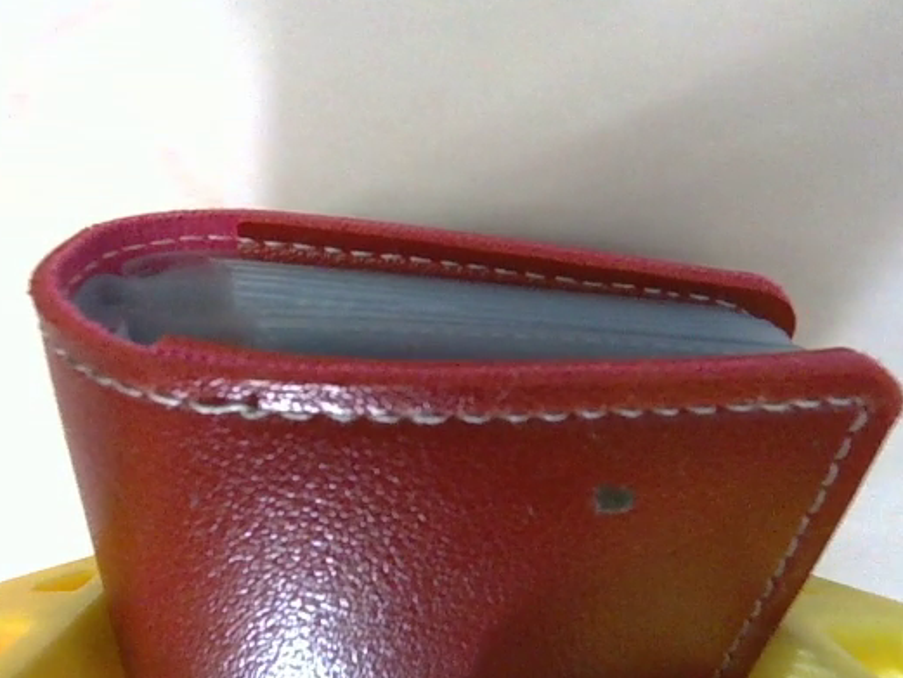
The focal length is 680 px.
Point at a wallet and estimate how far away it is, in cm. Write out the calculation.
Position in the image: (453, 533)
Opposite edges: (78, 483), (860, 483)
Apparent size = 860 - 78 = 782 px
True size: about 6.3 cm
Distance = focal length * true size / apparent size = 680 * 6.3 / 782 = 5.5 cm
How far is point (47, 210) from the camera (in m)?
0.09
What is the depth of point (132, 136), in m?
0.08
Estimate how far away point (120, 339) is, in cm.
4.7
